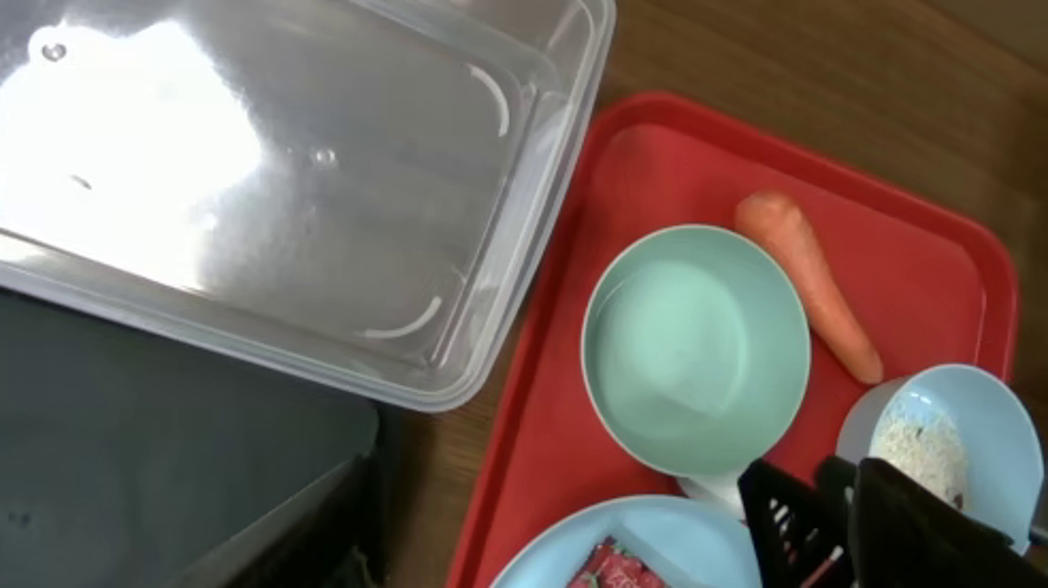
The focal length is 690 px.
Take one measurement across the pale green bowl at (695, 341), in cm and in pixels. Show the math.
True span ~ 12.1 cm
Edge pixels: (696, 226), (696, 476)
Span in the image = 476 - 226 = 250 px
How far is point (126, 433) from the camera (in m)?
0.29
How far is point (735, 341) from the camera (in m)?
0.38
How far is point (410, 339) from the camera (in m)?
0.33
